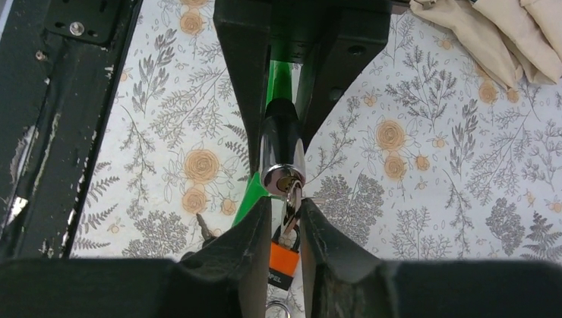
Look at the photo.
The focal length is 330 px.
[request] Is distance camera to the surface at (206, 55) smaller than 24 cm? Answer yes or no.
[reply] No.
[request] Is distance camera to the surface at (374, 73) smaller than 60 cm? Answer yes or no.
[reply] Yes.
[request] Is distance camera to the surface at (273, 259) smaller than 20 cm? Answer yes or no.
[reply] No.
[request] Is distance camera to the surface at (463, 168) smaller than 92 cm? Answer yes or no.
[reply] Yes.
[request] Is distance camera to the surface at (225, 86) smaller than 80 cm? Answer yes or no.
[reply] Yes.
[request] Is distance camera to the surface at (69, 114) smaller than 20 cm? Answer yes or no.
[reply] No.
